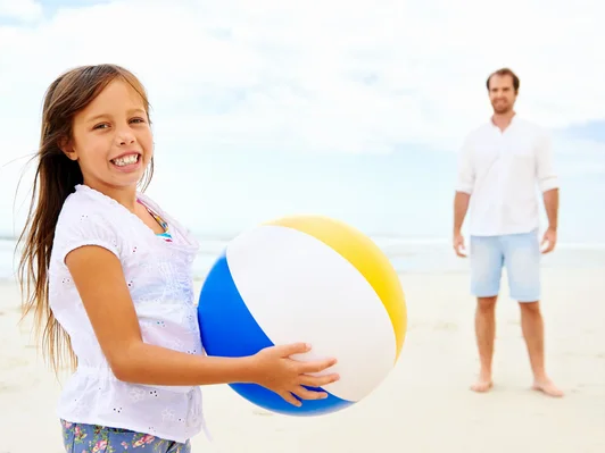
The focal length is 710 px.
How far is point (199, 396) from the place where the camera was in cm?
215

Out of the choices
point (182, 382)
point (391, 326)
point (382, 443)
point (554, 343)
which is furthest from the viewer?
point (554, 343)

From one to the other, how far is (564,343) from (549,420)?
233 centimetres

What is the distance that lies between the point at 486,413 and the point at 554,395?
716mm

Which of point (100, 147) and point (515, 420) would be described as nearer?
point (100, 147)

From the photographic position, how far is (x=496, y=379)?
5.35 meters

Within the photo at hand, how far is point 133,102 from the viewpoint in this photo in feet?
6.55

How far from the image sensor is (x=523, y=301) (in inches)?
198

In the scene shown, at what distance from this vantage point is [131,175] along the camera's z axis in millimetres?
1995

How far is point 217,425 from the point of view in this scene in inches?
168

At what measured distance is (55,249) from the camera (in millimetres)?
1884

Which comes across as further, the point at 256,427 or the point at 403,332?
the point at 256,427

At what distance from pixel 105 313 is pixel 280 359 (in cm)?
48

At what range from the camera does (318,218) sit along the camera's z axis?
2.31m

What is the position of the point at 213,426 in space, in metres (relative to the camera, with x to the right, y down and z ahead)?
(-0.54, 1.20, 4.25)

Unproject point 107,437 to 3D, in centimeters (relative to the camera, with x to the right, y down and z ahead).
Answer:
(-52, 57, 189)

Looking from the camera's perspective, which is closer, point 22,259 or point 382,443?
point 22,259

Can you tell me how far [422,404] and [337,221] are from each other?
2737 millimetres

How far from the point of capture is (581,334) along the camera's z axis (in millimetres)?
6971

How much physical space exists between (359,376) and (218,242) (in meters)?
18.4

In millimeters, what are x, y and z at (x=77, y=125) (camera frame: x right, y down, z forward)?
(-627, -282, 1972)

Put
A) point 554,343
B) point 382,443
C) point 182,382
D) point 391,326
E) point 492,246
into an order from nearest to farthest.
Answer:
point 182,382, point 391,326, point 382,443, point 492,246, point 554,343

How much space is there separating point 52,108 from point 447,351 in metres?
4.87
